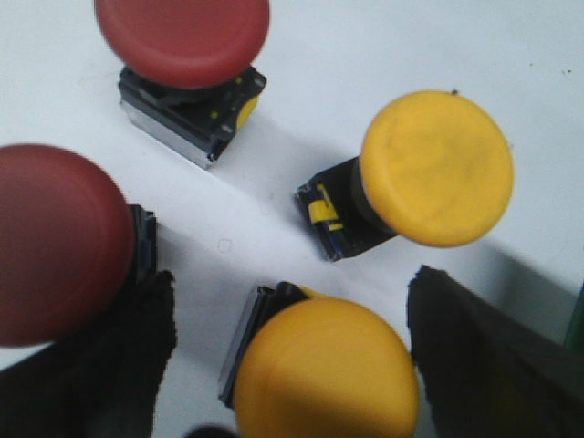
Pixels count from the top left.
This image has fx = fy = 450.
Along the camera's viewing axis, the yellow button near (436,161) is 0.104 m out.
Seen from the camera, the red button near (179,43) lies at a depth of 0.098 m.
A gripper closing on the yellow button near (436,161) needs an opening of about 0.037 m.
